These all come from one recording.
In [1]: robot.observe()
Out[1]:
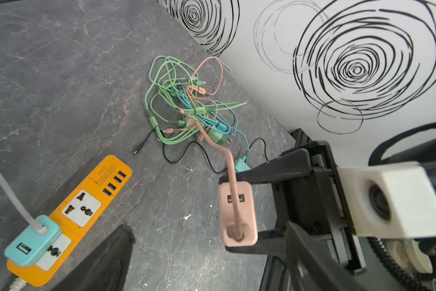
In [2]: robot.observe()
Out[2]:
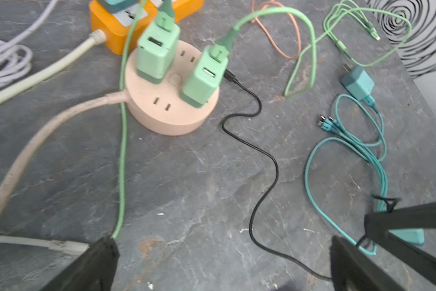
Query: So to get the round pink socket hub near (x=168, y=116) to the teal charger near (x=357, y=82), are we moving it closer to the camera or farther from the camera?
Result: Farther.
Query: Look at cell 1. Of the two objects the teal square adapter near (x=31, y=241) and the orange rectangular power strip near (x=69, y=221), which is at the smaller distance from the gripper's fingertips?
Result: The teal square adapter.
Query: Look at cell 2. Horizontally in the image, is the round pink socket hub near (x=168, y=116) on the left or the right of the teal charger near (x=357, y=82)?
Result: Left.
